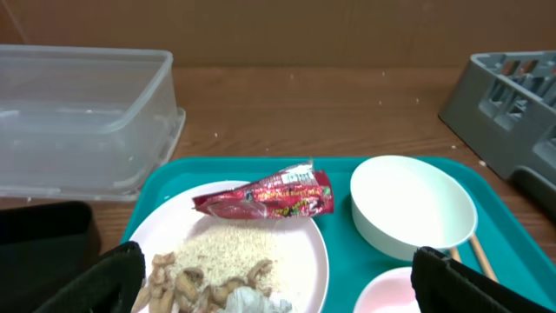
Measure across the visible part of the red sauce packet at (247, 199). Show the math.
Physical size ≈ 13.6 cm
Opposite edges: (194, 209), (330, 185)
Size in the image = √((330 − 194)² + (209 − 185)²) = 138 px
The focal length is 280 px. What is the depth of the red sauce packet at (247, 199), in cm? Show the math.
Depth = focal length × physical size / size in the image = 280 × 13.6 / 138 = 27.6 cm
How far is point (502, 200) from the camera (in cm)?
34.5
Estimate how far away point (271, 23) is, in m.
0.55
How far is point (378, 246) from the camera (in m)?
0.27
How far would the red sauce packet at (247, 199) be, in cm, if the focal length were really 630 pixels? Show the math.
Depth = focal length × physical size / size in the image = 630 × 13.6 / 138 = 62.1 cm
